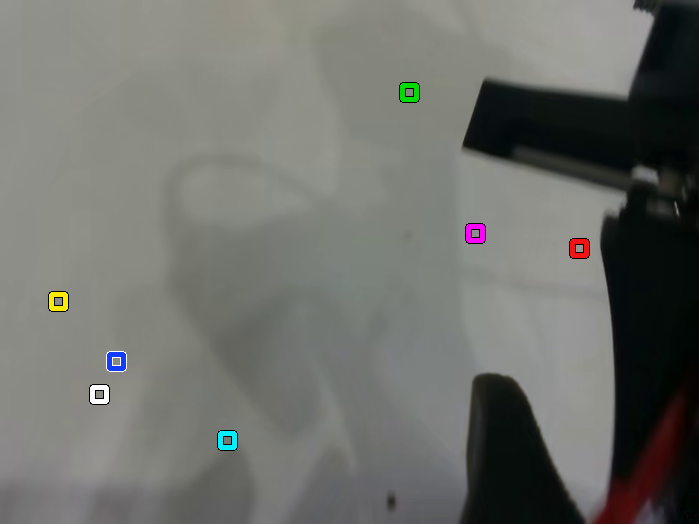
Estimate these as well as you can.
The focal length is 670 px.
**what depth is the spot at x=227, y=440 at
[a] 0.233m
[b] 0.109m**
a

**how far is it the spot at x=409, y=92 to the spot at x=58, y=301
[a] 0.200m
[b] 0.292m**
a

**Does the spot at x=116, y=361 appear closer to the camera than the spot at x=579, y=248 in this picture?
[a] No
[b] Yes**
b

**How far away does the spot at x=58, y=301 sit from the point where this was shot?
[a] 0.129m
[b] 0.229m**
b

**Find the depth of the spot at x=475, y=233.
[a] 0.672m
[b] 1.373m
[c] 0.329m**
c

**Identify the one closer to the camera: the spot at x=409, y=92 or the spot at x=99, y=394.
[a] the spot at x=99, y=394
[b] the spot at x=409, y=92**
a

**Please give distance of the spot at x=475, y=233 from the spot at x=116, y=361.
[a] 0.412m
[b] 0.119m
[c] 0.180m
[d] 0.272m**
c

